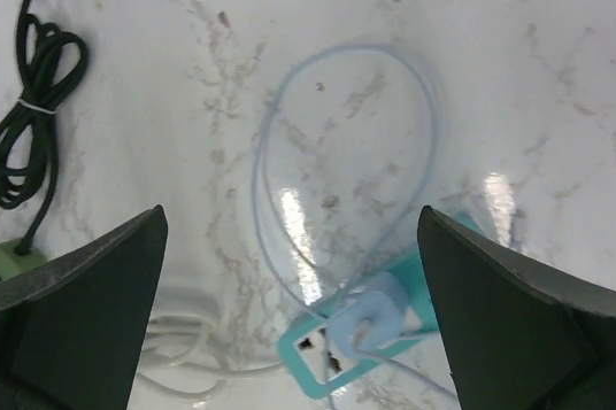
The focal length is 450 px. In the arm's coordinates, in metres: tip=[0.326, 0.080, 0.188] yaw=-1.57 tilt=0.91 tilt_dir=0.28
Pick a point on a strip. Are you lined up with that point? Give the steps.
Strip: pixel (314, 354)
Where the gripper would land if it went straight down: (373, 185)
Error right in the image ~ -0.036 m
Error up in the image ~ -0.113 m
Image right, in the arm's axes = (cos(yaw), sin(yaw)) = (cos(-1.57), sin(-1.57)) = (0.001, -1.000)
Image up, in the arm's axes = (-sin(yaw), cos(yaw)) = (1.000, 0.001)
Move = error right * image right + error up * image up = -0.036 * (0.001, -1.000) + (-0.113) * (1.000, 0.001) = (-0.113, 0.036) m
Target = tip + move = (0.326, 0.080) + (-0.113, 0.036) = (0.213, 0.116) m
Length of the move = sqrt((-0.113)**2 + 0.036**2) = 0.119 m
Lined up (within 0.02 m)? 0.119 >= 0.02, so no
